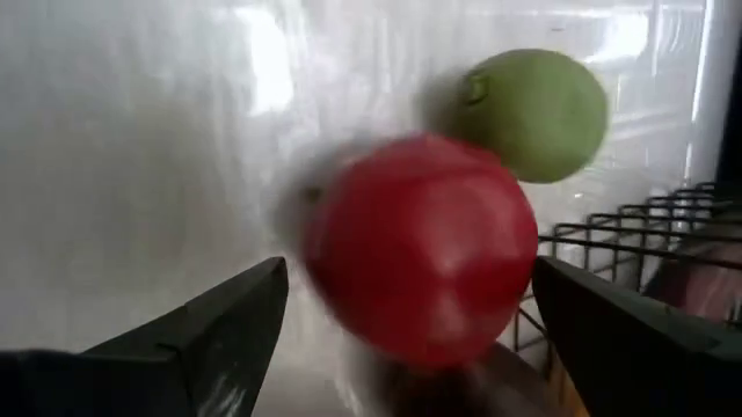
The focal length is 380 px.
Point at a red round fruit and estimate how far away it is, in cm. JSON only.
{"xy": [421, 242], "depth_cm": 9.0}
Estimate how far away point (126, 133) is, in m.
0.106
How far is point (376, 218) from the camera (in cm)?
9.4
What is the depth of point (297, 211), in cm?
13.1
